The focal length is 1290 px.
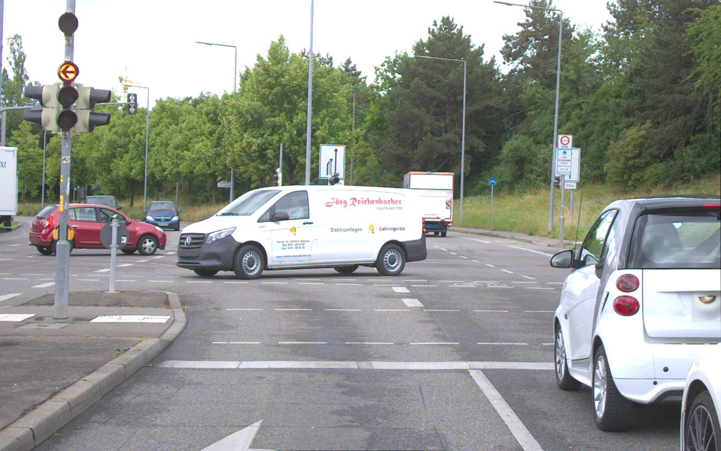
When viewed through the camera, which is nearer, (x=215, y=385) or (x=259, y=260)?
(x=215, y=385)

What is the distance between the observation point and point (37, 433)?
7.73m

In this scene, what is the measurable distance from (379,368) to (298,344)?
79.4 inches

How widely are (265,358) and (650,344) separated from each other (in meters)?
5.12

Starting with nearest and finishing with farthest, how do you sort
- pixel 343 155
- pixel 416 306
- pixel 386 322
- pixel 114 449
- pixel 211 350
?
pixel 114 449
pixel 211 350
pixel 386 322
pixel 416 306
pixel 343 155

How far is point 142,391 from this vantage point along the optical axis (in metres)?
10.2

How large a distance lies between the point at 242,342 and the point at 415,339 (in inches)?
76.4

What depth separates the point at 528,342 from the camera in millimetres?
14138

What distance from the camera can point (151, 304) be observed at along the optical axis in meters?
17.8

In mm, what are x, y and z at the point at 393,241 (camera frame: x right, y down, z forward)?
(742, 424, 26761)

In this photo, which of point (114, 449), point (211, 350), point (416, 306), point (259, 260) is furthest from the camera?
point (259, 260)

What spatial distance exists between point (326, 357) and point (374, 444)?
4503mm

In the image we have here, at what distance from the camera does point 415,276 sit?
27.0 m

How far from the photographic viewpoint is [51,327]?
579 inches

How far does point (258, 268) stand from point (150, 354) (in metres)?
13.5

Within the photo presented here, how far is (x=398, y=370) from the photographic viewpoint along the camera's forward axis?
1158 cm

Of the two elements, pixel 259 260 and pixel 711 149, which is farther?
pixel 711 149

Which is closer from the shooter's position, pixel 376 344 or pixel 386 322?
pixel 376 344

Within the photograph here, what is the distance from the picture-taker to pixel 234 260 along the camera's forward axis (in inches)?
978

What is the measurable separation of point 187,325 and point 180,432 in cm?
693

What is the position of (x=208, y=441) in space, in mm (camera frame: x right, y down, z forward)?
(-945, 1377, 8118)

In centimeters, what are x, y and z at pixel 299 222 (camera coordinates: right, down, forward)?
(-116, 2, 2549)

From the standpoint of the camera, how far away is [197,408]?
9.43 metres
